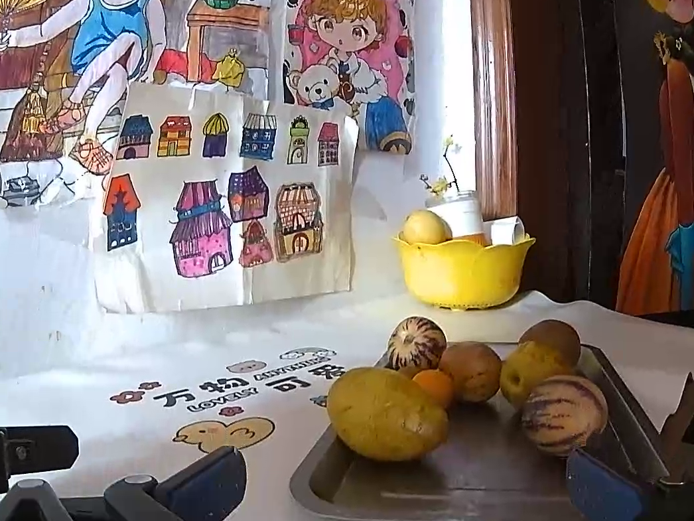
To grasp the yellow fruit at [379, 414], what opening width is needed, in mm?
66 millimetres.
Edge to edge, how wide is the brown round fruit at [564, 411], in mm?
48 millimetres.
Give me the range from the camera to the metal tray at [490, 477]. (Unit: mm)
263 millimetres.
The metal tray at [490, 477] to the yellow basket at [457, 273], how far, in mm?
416 millimetres.
